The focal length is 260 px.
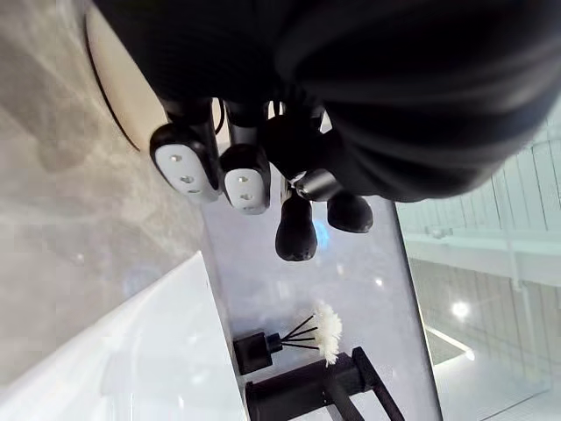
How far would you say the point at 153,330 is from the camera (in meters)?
0.15

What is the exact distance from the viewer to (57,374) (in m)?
0.07

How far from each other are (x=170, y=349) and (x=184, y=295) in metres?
0.04

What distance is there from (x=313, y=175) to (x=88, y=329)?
89 millimetres

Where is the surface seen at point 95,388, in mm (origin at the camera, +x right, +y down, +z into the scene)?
(-62, 54, 83)

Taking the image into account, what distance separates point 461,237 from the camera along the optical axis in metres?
0.46

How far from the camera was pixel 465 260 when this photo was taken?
46.2 cm

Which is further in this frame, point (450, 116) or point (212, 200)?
point (212, 200)

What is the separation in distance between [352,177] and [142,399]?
0.15m

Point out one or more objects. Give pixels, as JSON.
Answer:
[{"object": "black faucet", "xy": [316, 389]}, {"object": "cream container", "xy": [123, 96]}, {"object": "black reed diffuser bottle", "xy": [253, 351]}]

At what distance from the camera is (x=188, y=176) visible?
0.330ft

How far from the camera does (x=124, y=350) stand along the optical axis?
107 millimetres

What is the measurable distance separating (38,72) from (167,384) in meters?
0.18

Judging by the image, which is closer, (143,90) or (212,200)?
(212,200)

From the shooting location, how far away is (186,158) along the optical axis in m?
0.09

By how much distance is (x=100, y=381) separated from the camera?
8.5 centimetres

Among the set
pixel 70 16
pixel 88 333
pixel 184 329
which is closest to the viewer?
pixel 88 333

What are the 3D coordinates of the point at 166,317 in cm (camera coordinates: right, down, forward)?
(-8.2, 6.5, 17.3)
